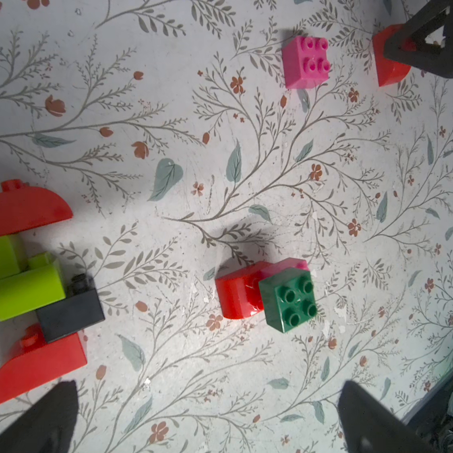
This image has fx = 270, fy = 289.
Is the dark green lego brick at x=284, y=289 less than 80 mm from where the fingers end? No.
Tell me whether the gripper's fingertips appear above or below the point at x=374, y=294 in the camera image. Below.
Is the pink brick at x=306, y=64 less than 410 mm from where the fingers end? Yes.
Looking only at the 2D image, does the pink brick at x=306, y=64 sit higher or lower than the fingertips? Higher.
